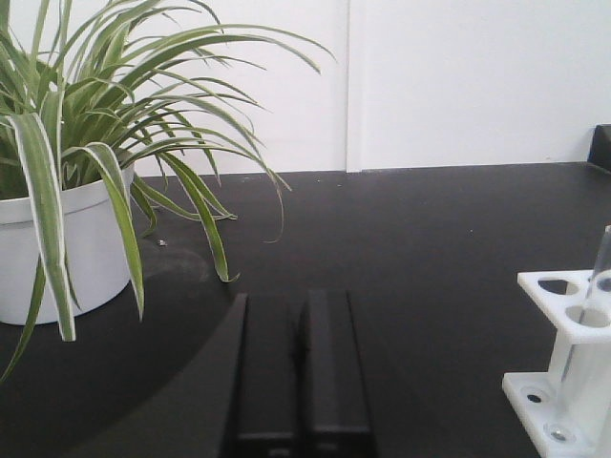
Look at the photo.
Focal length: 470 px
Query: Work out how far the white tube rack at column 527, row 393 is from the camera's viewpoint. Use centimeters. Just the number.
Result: 33.1
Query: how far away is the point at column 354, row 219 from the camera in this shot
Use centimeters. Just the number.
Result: 64.0
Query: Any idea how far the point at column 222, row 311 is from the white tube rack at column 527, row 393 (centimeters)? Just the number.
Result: 25.9
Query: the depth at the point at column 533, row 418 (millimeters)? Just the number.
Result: 309
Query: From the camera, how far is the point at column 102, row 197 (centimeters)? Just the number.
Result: 41.2
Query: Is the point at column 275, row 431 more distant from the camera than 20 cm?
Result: no
